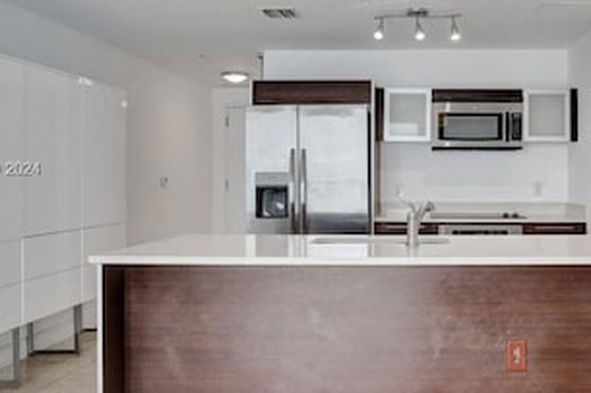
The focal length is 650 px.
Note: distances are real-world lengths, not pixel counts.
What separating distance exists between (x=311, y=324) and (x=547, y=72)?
361 cm

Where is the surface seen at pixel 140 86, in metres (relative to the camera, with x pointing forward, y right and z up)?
(6.42, -1.40, 1.04)

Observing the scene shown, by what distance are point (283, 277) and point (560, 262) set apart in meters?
1.19

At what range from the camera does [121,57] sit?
5991 millimetres

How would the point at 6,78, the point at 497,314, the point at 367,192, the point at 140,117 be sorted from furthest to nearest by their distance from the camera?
1. the point at 140,117
2. the point at 367,192
3. the point at 6,78
4. the point at 497,314

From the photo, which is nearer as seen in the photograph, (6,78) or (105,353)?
(105,353)

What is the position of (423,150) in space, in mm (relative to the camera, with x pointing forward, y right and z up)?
(5610, 1129, 410)

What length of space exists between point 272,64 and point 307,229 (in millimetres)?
1595

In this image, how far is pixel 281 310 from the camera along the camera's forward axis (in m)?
2.92

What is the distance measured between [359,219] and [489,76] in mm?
1754

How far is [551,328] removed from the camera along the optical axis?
8.80 ft

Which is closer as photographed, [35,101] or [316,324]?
[316,324]

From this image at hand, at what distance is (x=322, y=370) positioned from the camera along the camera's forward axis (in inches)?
114

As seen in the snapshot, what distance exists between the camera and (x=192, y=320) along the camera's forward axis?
3.00 m

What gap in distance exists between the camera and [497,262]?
2.55 metres

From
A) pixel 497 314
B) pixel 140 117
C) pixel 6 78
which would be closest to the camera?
pixel 497 314

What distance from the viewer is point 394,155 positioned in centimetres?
566

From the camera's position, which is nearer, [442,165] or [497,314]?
[497,314]

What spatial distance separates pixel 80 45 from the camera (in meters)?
5.33

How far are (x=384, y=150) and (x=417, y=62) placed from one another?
81cm

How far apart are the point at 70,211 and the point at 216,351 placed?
73.3 inches

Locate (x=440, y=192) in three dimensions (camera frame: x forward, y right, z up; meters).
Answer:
(5.59, 1.28, 0.03)

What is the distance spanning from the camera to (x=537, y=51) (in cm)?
535
